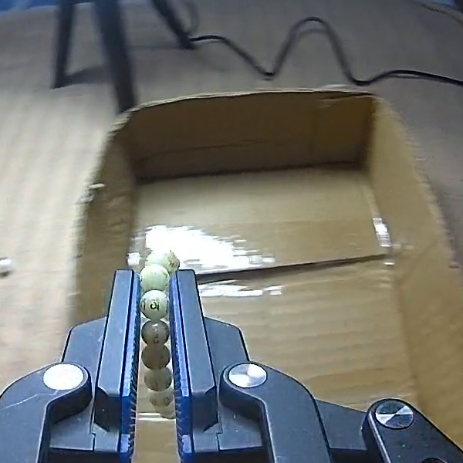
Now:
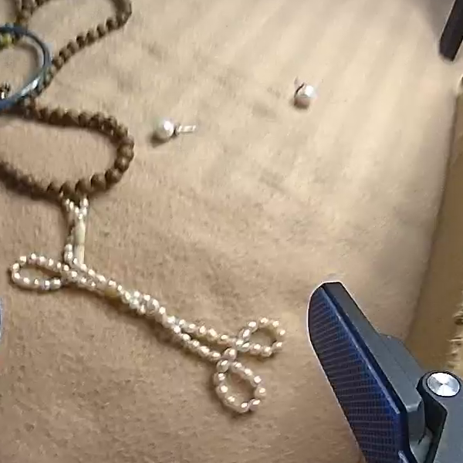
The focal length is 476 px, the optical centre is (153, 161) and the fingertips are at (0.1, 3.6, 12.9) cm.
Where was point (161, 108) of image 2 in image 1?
out of view
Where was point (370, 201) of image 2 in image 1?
[66, 324]
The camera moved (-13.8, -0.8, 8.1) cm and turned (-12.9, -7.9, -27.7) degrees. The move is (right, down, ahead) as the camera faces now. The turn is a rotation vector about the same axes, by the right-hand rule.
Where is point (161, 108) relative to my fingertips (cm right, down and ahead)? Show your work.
In image 1: out of view, so can't triangulate
Depth ≈ 22.9 cm
Right of the camera = (x - centre x) * depth / focal length = (161 - 153) * 22.9 / 476 = 0.4 cm
Down from the camera = (y - centre y) * depth / focal length = (108 - 161) * 22.9 / 476 = -2.5 cm
From the fingertips = (right, down, depth) - fingertips = (0.4, -2.5, 22.9) - (0.1, 3.6, 12.9) = (0.3, -6.1, 10.0) cm
Between the fingers? no
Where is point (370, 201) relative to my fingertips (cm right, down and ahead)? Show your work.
In image 1: (66, 324)
Lens distortion: too large to triangulate
Depth ≈ 20.2 cm
Right of the camera ≈ 10.0 cm
Down from the camera ≈ 1.8 cm
From the fingertips = (right, down, depth) - fingertips = (10.0, 1.8, 20.2) - (0.1, 3.6, 12.9) = (9.9, -1.8, 7.3) cm
Between the fingers? no
